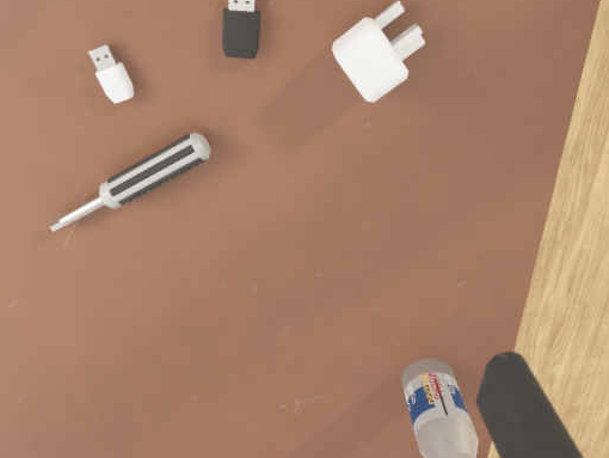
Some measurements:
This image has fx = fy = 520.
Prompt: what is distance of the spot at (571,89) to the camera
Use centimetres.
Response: The depth is 32.3 cm.

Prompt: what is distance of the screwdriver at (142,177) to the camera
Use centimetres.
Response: The depth is 31.9 cm.

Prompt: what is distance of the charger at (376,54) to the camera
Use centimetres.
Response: The depth is 27.2 cm.

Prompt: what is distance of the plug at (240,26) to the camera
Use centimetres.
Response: The depth is 28.6 cm.

